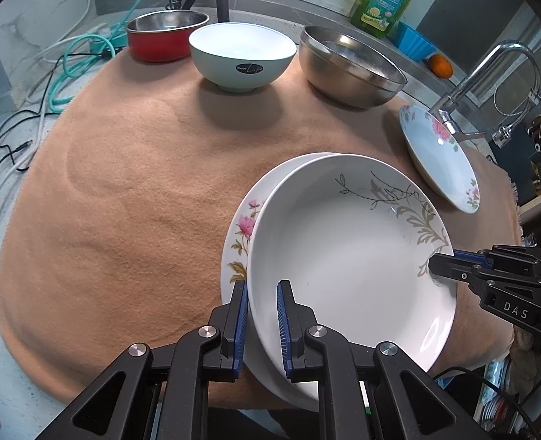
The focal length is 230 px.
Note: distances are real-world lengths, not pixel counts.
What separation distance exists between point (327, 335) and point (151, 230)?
0.133m

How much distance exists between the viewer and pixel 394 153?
24.8 cm

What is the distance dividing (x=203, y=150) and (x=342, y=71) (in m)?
0.161

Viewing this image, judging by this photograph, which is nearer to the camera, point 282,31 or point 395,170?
point 395,170

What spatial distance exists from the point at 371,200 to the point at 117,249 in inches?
8.08

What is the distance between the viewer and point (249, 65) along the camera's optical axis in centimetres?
16.4

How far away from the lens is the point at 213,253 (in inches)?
6.07

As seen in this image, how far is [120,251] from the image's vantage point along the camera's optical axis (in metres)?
0.137

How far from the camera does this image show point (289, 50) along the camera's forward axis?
18.7cm

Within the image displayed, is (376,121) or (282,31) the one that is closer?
(376,121)

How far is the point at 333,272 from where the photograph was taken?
16.3 cm

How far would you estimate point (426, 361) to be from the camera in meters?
0.124

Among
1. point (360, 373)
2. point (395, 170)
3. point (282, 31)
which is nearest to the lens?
point (360, 373)

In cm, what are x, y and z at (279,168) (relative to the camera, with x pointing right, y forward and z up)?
(0.7, 16.5, 3.7)

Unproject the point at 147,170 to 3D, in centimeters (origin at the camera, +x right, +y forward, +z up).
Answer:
(-9.9, 16.3, 4.1)

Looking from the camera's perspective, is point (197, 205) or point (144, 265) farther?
point (197, 205)

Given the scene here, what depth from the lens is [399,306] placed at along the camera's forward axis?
0.163 m

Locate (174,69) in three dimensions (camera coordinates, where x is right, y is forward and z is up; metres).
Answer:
(-0.114, 0.215, 0.182)

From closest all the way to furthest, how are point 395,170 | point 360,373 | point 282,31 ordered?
point 360,373 → point 395,170 → point 282,31

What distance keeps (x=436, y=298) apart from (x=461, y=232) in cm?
15.9

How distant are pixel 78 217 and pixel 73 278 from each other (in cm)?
4.8

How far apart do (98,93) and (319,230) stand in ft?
0.910

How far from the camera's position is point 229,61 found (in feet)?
0.517
